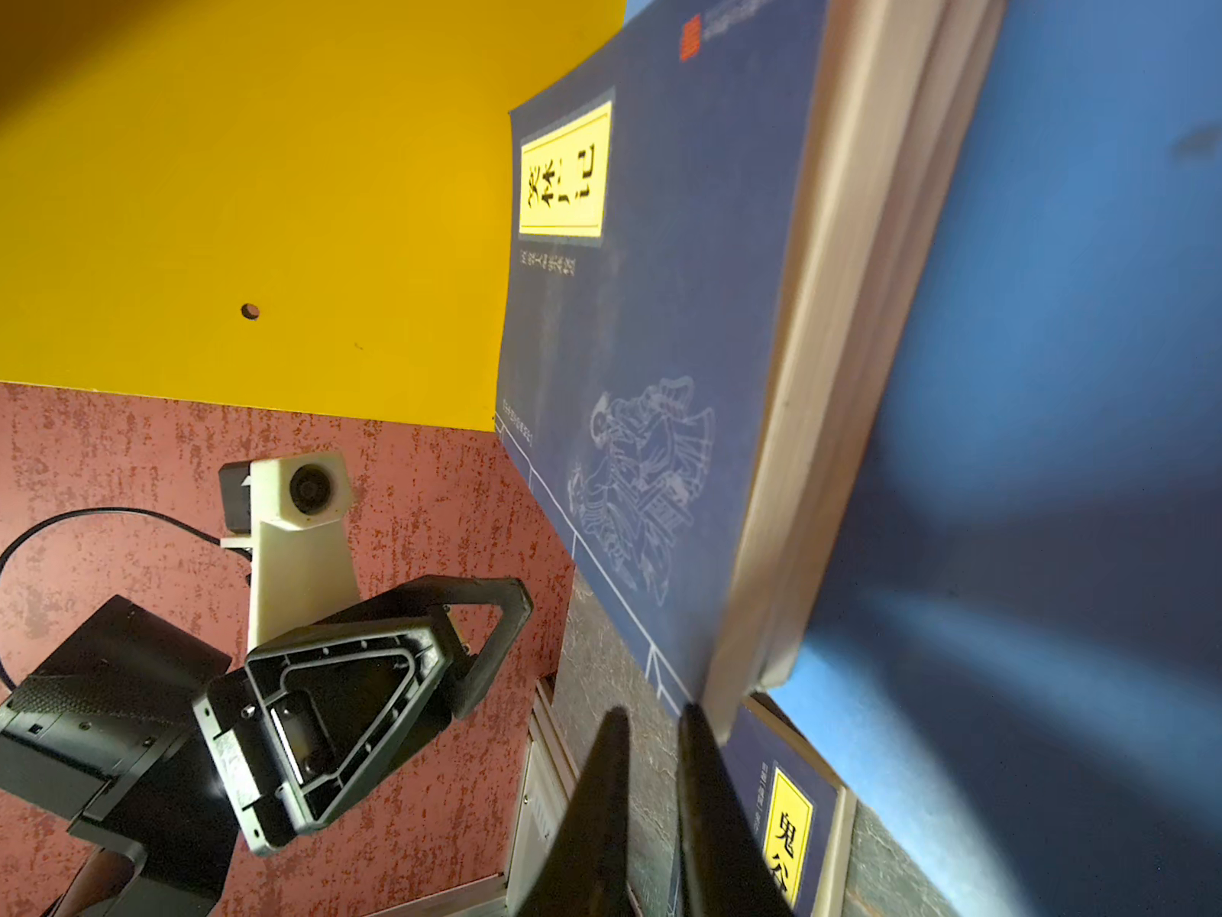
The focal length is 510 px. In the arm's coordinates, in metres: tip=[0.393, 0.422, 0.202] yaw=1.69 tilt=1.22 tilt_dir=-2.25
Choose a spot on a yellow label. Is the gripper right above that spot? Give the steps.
Yellow label: at (564, 160)
Where the gripper would land: (798, 715)
Gap right in the image: about -0.038 m
Gap up in the image: about 0.150 m
Image right, in the arm's axes = (cos(yaw), sin(yaw)) = (cos(1.69), sin(1.69)) = (-0.119, 0.993)
Image up, in the arm's axes = (-sin(yaw), cos(yaw)) = (-0.993, -0.119)
Move = gap right * image right + gap up * image up = -0.038 * (-0.119, 0.993) + 0.150 * (-0.993, -0.119) = (-0.144, -0.056) m
New position = tip + move = (0.393, 0.422) + (-0.144, -0.056) = (0.249, 0.366) m
Length of the move = sqrt((-0.144)^2 + (-0.056)^2) = 0.155 m
Lined up (within 0.02 m)? 0.155 >= 0.02, so no
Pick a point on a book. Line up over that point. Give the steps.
Book: at (732, 163)
Where the gripper would land: (798, 715)
Gap right in the image: about 0.036 m (as if seen from straight overhead; perspective puts the point's pixel left of the landing spot)
Gap up in the image: about 0.090 m
Image right, in the arm's axes = (cos(yaw), sin(yaw)) = (cos(1.69), sin(1.69)) = (-0.119, 0.993)
Image up, in the arm's axes = (-sin(yaw), cos(yaw)) = (-0.993, -0.119)
Move = gap right * image right + gap up * image up = 0.036 * (-0.119, 0.993) + 0.090 * (-0.993, -0.119) = (-0.094, 0.025) m
New position = tip + move = (0.393, 0.422) + (-0.094, 0.025) = (0.299, 0.447) m
Length of the move = sqrt((-0.094)^2 + 0.025^2) = 0.097 m
Lined up before moving (within 0.02 m)? 0.097 >= 0.02, so no
